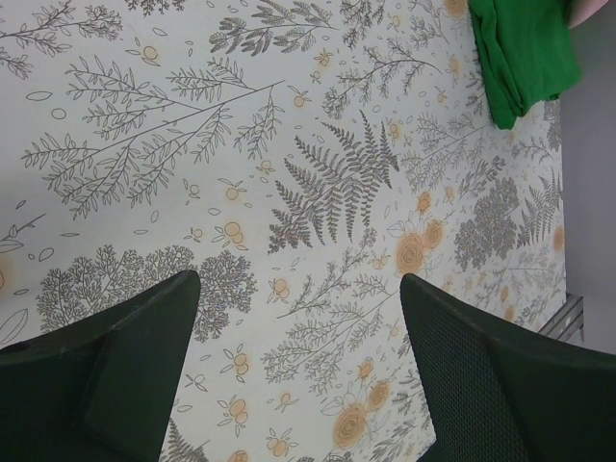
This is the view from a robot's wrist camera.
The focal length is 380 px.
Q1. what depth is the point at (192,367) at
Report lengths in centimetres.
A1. Roughly 25.3 cm.

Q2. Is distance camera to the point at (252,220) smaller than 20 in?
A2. Yep

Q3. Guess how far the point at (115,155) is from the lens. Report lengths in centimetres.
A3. Roughly 21.4 cm from the viewpoint.

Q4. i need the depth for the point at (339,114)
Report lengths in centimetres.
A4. Approximately 30.6 cm.

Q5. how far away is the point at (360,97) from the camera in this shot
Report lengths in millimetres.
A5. Around 317 mm.

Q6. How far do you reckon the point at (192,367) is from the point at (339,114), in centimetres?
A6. It's about 22.0 cm.

